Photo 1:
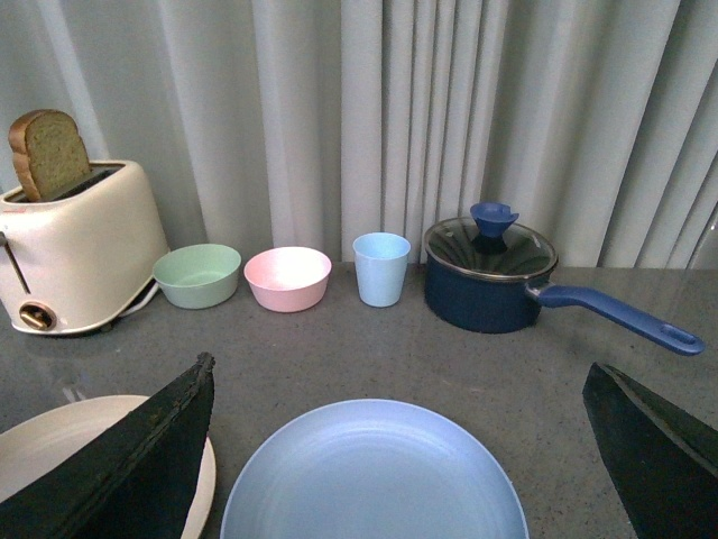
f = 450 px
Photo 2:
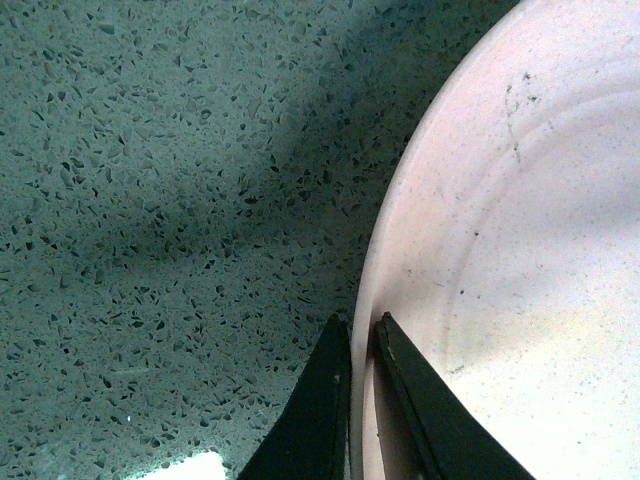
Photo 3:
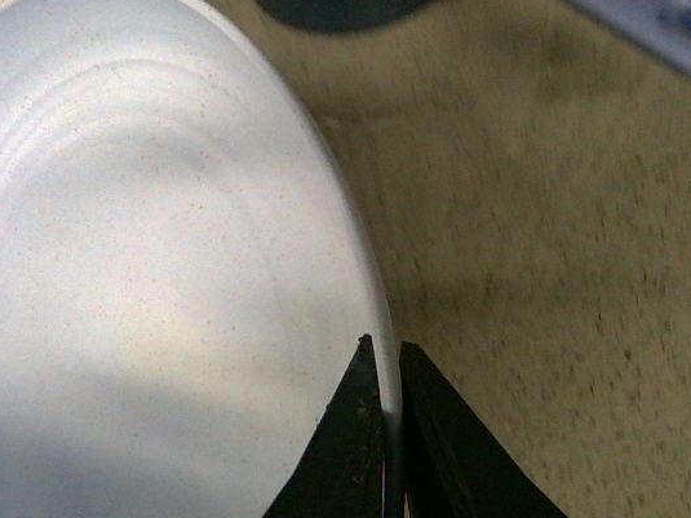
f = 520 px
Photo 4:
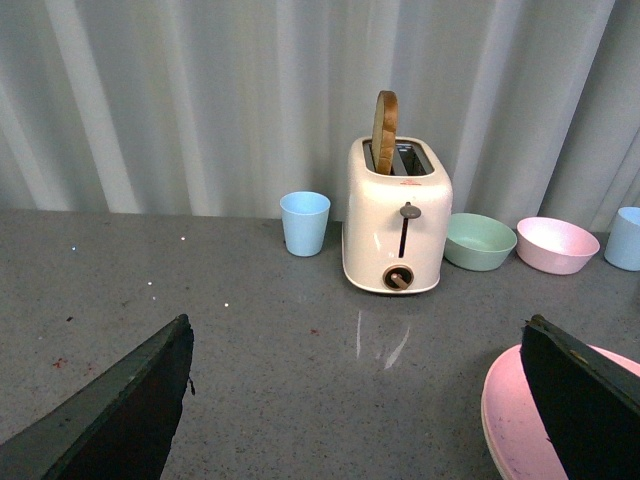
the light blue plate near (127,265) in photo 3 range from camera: 14.6 cm.
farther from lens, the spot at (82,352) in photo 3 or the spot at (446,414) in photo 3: The spot at (82,352) in photo 3.
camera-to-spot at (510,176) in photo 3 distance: 27.9 cm.
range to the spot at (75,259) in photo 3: 15.8 cm.
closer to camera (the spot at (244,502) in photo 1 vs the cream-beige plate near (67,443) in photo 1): The spot at (244,502) in photo 1.
